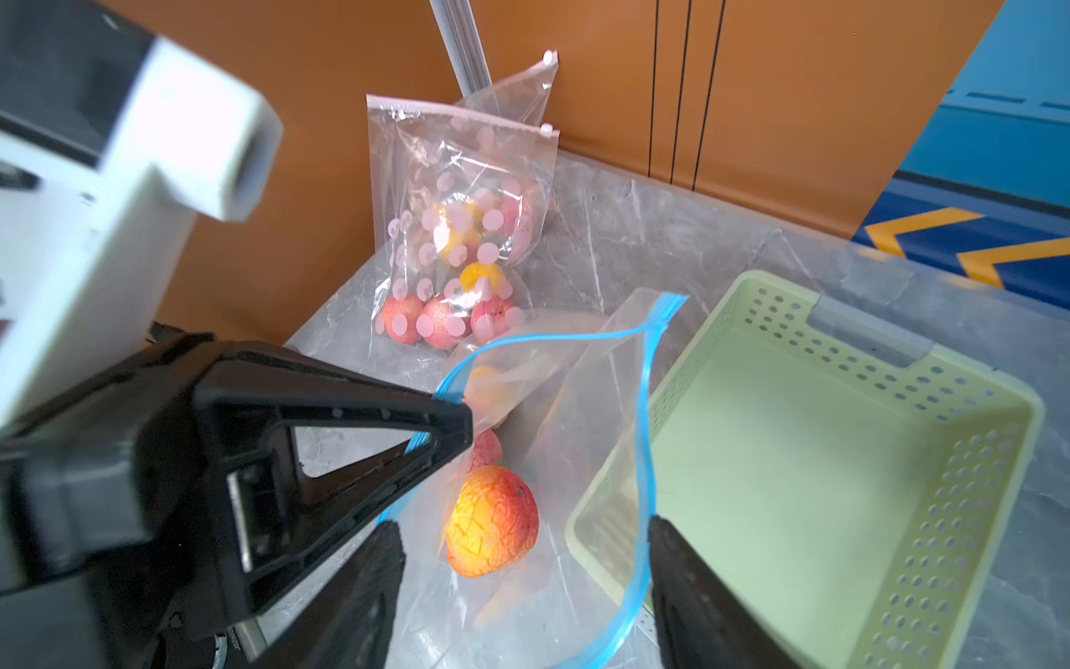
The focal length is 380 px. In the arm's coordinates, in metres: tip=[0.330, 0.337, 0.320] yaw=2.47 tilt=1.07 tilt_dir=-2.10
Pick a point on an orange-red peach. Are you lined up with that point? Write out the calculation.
Orange-red peach: pixel (491, 529)
Going straight down, the gripper lands at: (598, 577)
Error right in the image: about -0.057 m
Error up in the image: about 0.021 m
Image right, in the arm's axes = (cos(yaw), sin(yaw)) = (cos(2.47), sin(2.47)) = (-0.783, 0.622)
Image up, in the arm's axes = (-sin(yaw), cos(yaw)) = (-0.622, -0.783)
Move = error right * image right + error up * image up = -0.057 * (-0.783, 0.622) + 0.021 * (-0.622, -0.783) = (0.032, -0.052) m
Target = tip + move = (0.330, 0.337) + (0.032, -0.052) = (0.362, 0.285) m
Length of the move = sqrt(0.032^2 + (-0.052)^2) = 0.061 m
Lined up (within 0.02 m)? 0.061 >= 0.02, so no
